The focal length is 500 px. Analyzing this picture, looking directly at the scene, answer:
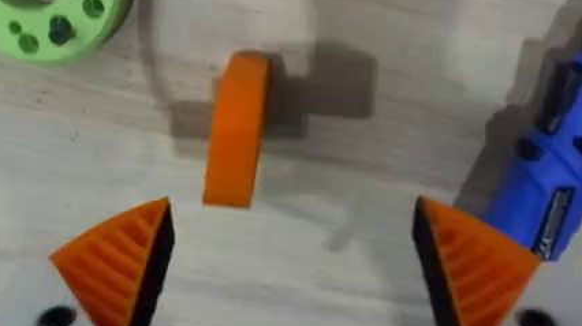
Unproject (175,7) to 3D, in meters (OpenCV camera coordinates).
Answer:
(-0.057, -0.077, 0.252)

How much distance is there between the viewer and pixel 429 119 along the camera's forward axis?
0.28m

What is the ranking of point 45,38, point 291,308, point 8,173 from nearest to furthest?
point 45,38, point 8,173, point 291,308

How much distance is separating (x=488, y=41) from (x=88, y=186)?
0.24m

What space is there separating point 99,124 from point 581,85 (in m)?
0.25

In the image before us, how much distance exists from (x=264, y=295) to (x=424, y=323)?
11.3 cm

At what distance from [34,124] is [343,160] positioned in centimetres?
17.5

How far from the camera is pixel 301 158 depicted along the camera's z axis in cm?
28.7

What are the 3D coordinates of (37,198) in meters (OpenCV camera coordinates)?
(-0.154, 0.022, 0.302)

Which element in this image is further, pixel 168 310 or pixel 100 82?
pixel 168 310

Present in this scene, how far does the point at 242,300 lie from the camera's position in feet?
1.10

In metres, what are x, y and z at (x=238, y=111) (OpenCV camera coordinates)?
(-0.022, -0.022, 0.213)

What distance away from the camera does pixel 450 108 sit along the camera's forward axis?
0.27m

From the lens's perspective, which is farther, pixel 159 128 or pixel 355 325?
pixel 355 325

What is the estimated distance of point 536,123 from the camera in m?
0.25

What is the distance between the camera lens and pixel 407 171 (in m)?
0.29

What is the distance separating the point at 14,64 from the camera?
265mm

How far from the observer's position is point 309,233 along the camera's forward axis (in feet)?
1.02

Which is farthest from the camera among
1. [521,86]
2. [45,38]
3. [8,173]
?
[8,173]

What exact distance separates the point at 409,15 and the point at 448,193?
0.11 metres

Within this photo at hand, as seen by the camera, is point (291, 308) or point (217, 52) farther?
point (291, 308)

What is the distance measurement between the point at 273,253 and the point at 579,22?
21.0 cm

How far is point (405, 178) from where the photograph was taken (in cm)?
29.2
